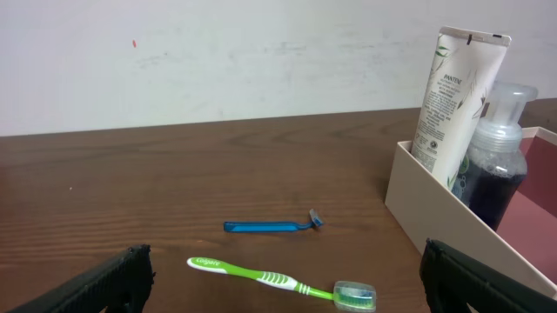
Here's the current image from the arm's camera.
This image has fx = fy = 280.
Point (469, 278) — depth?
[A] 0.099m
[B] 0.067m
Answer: [B] 0.067m
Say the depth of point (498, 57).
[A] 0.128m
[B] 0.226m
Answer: [B] 0.226m
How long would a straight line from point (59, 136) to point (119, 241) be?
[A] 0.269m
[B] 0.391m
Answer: [B] 0.391m
